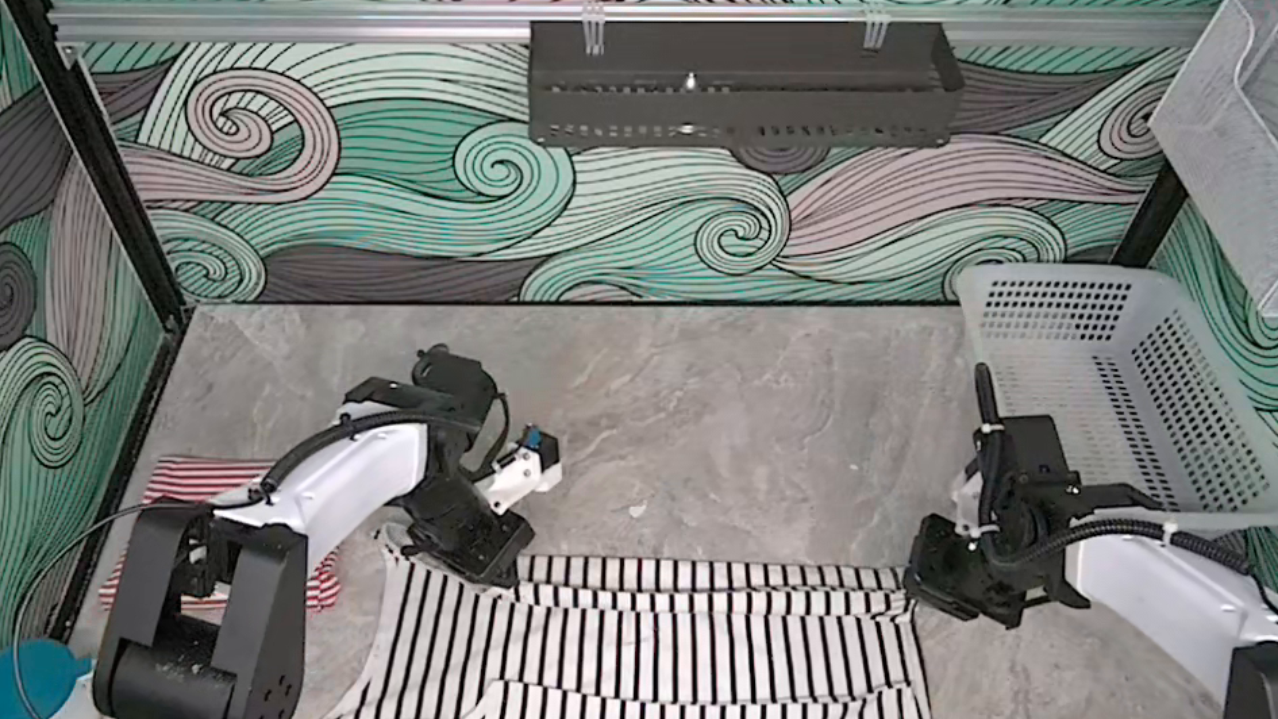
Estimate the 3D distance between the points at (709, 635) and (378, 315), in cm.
57.8
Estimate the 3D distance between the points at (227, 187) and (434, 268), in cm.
25.8
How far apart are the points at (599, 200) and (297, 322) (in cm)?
40.6
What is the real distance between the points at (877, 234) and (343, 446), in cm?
79.7
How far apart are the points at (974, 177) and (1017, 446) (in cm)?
49.1
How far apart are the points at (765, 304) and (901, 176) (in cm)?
22.9
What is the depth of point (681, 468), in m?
1.08
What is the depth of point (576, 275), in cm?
123.4
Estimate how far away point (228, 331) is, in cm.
121.8
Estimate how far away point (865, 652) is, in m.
0.94
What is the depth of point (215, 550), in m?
0.55
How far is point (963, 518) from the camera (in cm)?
103.6
